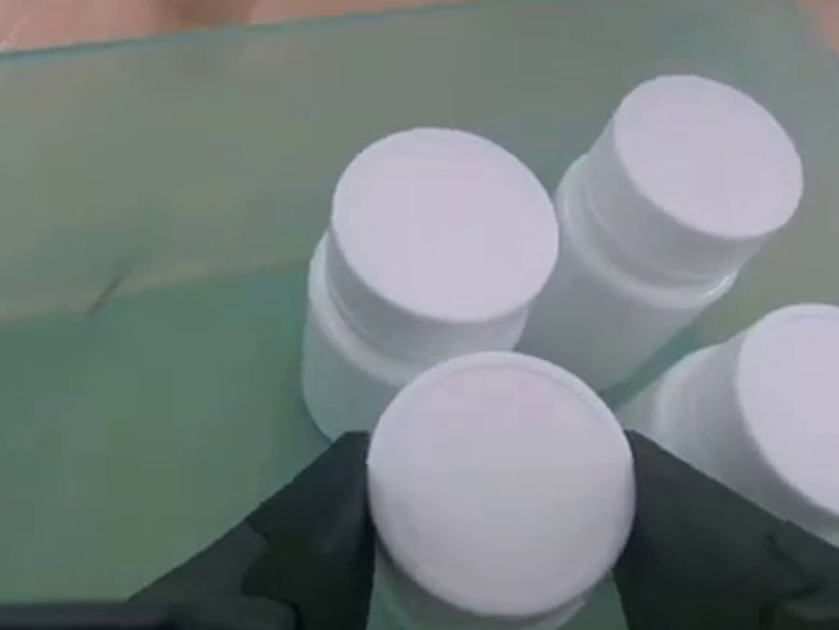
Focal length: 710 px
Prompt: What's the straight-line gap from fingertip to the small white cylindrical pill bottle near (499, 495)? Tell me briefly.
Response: Something like 0.7 inches.

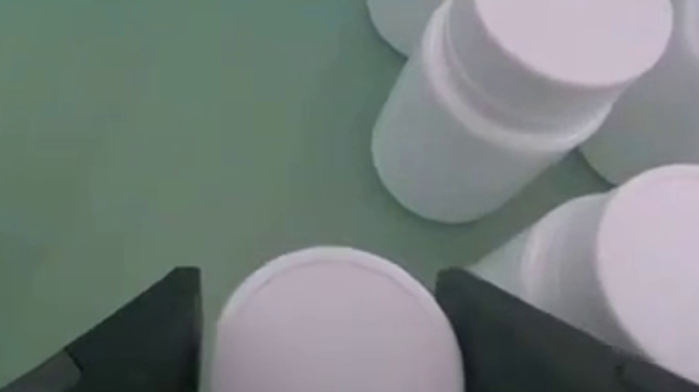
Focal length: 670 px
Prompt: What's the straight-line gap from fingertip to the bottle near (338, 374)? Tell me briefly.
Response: Something like 0.7 inches.

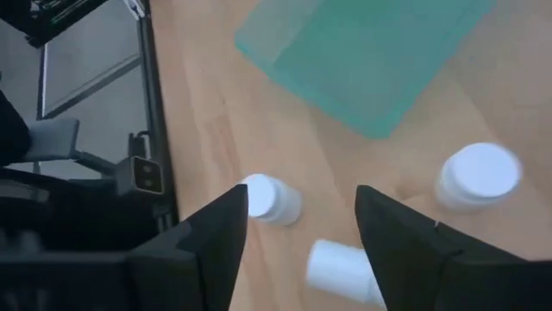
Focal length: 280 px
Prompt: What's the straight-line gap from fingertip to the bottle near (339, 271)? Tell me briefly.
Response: Something like 5.3 inches.

